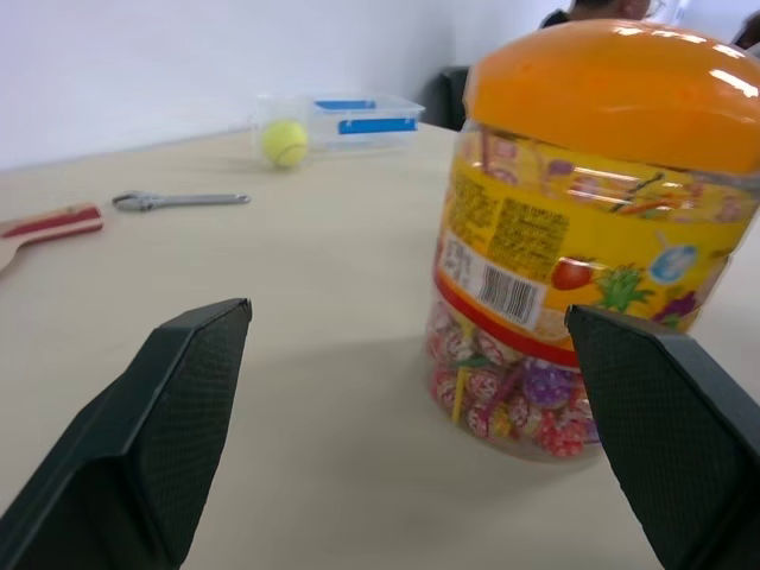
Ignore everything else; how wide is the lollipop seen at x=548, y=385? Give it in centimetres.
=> 2.2 cm
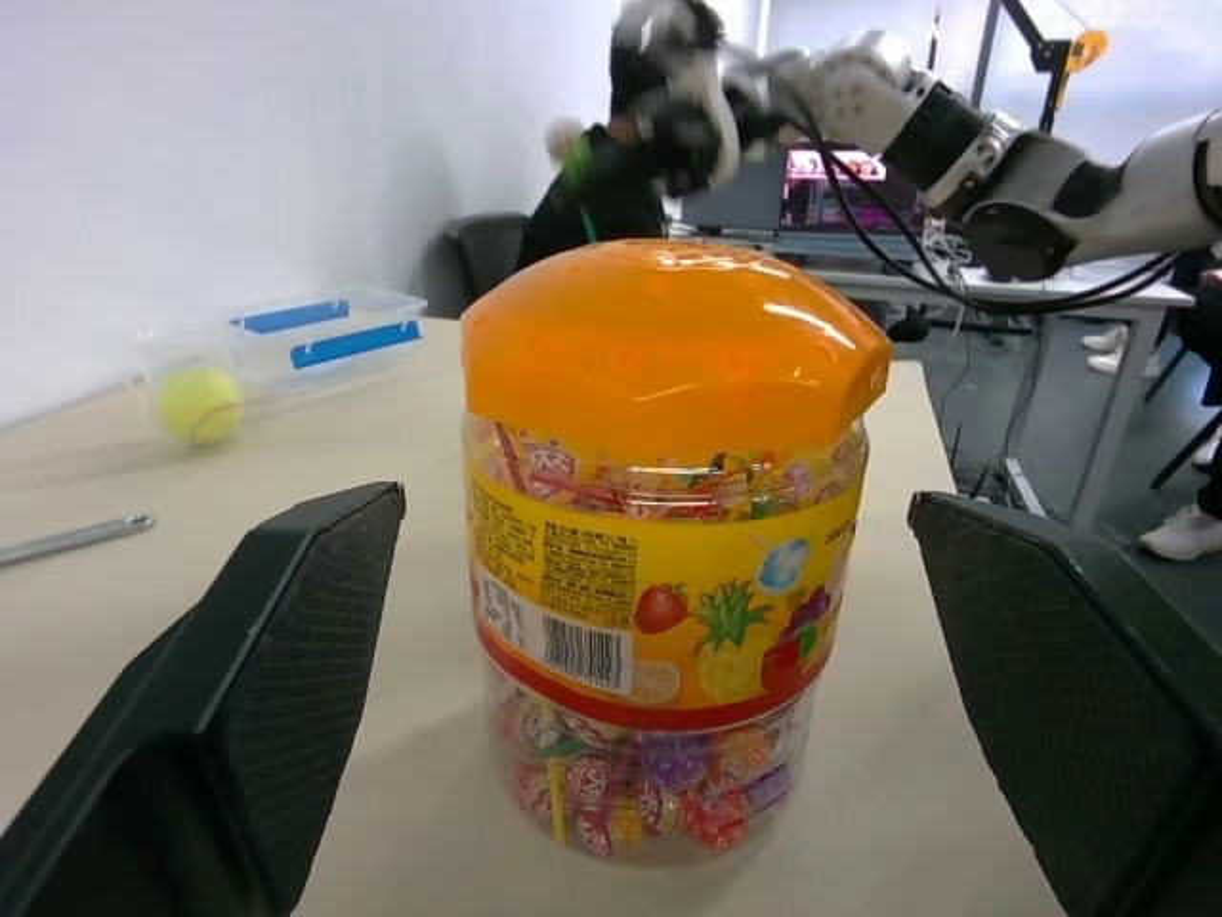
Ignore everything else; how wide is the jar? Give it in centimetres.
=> 11.0 cm
